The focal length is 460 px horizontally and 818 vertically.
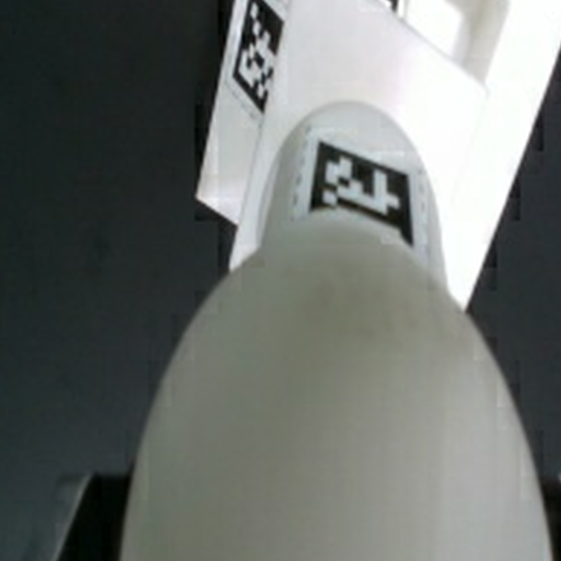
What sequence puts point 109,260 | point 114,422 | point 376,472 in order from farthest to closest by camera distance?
point 114,422 > point 109,260 > point 376,472

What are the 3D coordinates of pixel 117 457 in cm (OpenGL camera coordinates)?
(-8.3, -5.1, -23.8)

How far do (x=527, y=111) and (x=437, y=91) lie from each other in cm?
5.1

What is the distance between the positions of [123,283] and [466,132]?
6.02 inches

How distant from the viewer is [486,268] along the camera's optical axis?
0.21 m

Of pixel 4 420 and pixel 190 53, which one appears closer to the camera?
pixel 190 53

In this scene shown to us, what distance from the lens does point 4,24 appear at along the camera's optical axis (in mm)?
187

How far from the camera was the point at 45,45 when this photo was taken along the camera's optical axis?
0.618 ft

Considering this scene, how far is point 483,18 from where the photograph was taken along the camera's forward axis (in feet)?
0.54

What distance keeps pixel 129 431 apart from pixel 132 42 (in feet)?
0.36

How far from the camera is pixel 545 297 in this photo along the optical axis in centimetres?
20.8

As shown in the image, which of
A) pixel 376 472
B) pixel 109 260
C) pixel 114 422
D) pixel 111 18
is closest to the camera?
pixel 376 472

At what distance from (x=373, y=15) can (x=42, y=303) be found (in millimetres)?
172

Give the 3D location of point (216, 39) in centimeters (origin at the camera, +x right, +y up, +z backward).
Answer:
(-2.6, 5.5, -18.5)

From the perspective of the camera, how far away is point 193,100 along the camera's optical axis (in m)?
0.19

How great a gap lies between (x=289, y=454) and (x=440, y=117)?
90 mm

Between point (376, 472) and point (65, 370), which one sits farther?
point (65, 370)

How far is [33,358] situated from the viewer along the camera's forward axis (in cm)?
22.5

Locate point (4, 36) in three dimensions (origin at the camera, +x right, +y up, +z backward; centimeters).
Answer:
(-11.2, 5.6, -18.8)

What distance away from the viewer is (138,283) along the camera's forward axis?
8.40 inches

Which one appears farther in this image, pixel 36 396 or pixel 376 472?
pixel 36 396

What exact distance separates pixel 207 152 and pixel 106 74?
46 mm

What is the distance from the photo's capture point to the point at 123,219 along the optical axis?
206mm
